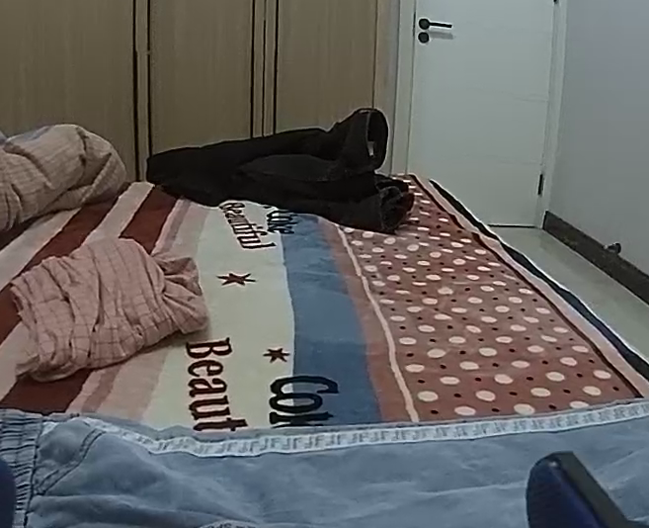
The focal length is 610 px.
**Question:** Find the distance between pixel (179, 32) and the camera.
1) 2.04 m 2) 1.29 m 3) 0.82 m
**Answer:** 1)

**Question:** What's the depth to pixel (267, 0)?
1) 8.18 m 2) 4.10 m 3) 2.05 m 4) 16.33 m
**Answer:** 3)

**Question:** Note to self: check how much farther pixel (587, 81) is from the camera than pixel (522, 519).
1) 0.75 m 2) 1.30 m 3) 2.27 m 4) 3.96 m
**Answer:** 3)

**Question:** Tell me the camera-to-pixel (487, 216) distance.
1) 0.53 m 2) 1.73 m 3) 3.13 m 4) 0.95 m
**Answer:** 3)

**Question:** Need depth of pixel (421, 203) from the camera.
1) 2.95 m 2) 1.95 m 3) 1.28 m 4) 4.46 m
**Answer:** 3)

